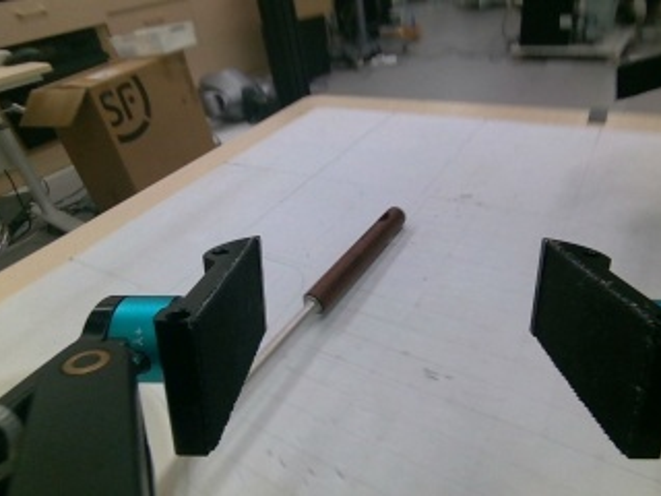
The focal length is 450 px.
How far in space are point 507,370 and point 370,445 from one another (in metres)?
0.09

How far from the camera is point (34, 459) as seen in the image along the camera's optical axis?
4.9 centimetres

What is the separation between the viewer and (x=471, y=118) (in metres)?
0.55

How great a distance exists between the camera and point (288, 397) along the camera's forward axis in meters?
0.26

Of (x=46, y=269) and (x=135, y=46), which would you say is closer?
(x=46, y=269)

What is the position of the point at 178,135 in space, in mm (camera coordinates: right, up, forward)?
(-643, 480, 1950)

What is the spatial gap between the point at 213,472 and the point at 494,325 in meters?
0.18

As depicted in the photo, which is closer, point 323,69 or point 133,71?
point 133,71

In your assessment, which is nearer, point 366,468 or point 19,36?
point 366,468

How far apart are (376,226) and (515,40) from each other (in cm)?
324.7

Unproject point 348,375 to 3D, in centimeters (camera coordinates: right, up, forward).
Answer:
(1.1, -7.4, 26.2)

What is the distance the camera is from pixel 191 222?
0.44 m

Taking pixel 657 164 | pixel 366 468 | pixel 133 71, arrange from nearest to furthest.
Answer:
1. pixel 366 468
2. pixel 657 164
3. pixel 133 71

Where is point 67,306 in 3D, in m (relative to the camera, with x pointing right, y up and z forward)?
(-0.204, -0.046, 0.360)

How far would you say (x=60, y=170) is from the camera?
96.11 inches

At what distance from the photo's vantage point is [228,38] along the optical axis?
3.04m

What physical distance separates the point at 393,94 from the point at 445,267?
253.5cm

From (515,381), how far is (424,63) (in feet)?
10.47

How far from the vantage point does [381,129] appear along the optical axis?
1.835 ft

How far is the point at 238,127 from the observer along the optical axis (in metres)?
2.48

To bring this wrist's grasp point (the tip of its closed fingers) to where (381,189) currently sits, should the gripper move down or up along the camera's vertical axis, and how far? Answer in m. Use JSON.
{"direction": "up", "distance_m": 0.065}

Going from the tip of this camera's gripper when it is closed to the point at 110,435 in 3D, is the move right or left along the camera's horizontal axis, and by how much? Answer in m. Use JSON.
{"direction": "left", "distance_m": 0.041}

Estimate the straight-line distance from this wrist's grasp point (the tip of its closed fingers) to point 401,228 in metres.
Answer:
0.26

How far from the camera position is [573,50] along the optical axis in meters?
2.63

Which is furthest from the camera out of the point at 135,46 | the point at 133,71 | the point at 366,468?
the point at 135,46

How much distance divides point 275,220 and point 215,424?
1.139 feet

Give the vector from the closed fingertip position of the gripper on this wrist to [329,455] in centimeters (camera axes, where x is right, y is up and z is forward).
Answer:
(-1.7, -9.6, 11.1)
